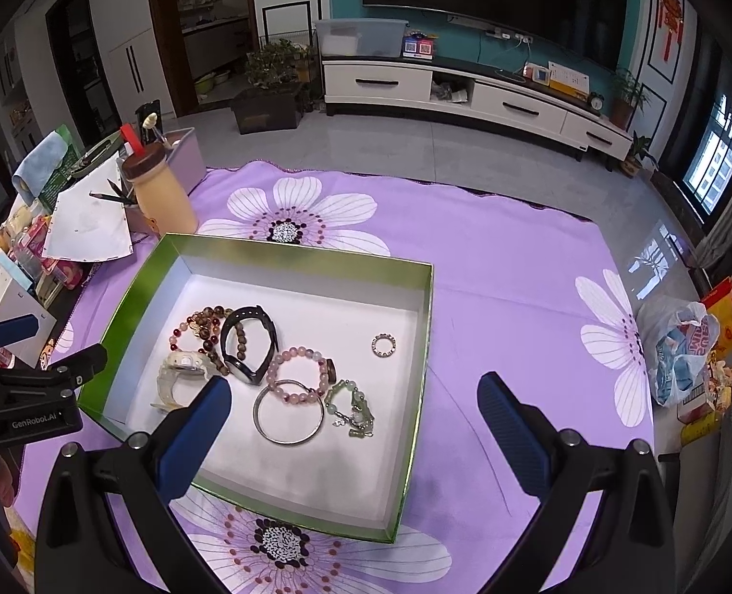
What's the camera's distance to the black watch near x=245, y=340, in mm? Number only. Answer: 270
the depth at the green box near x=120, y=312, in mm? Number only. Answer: 209
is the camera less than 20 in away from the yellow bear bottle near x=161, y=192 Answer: Yes.
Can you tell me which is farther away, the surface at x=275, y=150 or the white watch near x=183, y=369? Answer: surface at x=275, y=150
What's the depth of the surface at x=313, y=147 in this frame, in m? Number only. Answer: 1.339
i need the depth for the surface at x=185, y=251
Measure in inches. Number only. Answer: 11.0
